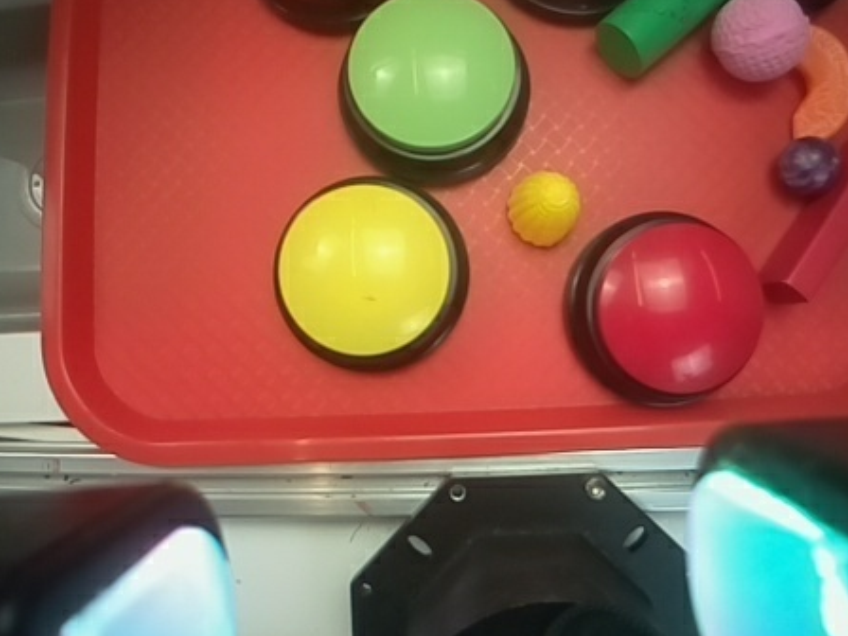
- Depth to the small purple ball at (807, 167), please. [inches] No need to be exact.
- Approximately 11 inches.
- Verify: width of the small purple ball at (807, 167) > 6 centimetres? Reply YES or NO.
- NO.
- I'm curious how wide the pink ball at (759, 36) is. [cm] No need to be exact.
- Approximately 4 centimetres.
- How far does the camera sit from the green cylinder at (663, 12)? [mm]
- Approximately 269 millimetres.
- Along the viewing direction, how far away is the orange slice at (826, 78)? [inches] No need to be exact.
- Approximately 11 inches.
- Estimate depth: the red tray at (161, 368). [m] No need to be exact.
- Approximately 0.30 metres.
